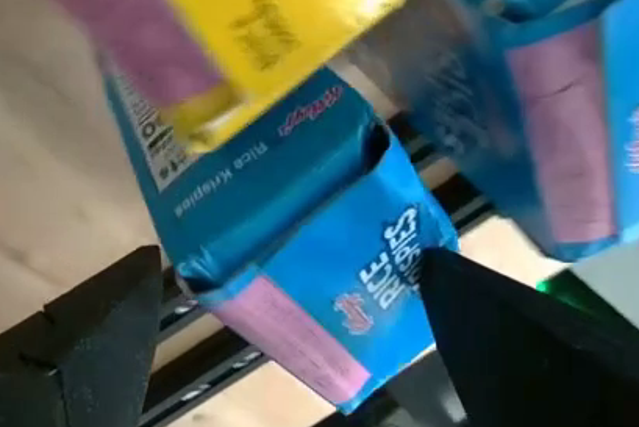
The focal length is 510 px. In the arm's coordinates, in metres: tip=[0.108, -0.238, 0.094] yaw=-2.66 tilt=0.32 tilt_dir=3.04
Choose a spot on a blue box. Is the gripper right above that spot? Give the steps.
Blue box: pixel (294, 238)
Where the gripper would land: (306, 269)
Offset right in the picture: about -0.007 m
Offset up in the picture: about 0.017 m
Picture right, in the arm's axes = (cos(yaw), sin(yaw)) = (cos(-2.66), sin(-2.66)) = (-0.886, -0.463)
Picture up, in the arm's axes = (-sin(yaw), cos(yaw)) = (0.463, -0.886)
Move = offset right * picture right + offset up * picture up = -0.007 * (-0.886, -0.463) + 0.017 * (0.463, -0.886) = (0.014, -0.012) m
New position = tip + move = (0.108, -0.238) + (0.014, -0.012) = (0.122, -0.250) m
Distance to move = sqrt(0.014^2 + (-0.012)^2) = 0.018 m
Lined up (within 0.02 m)? 0.018 < 0.02, so yes
